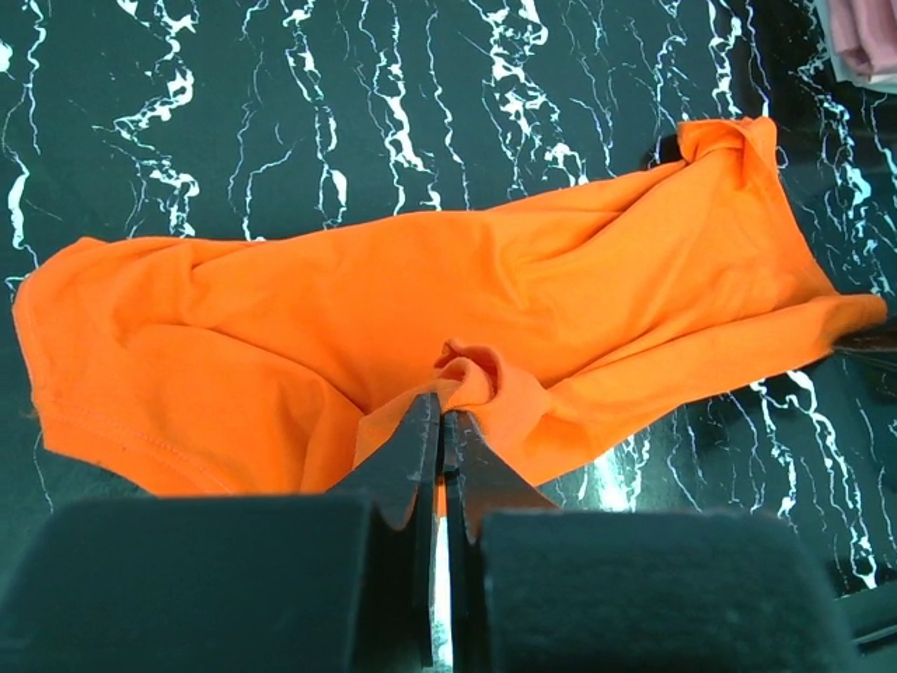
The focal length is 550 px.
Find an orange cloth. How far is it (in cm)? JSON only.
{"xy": [198, 365], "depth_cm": 32.5}
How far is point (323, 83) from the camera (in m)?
0.401
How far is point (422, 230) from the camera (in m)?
0.378
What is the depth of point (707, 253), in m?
0.455
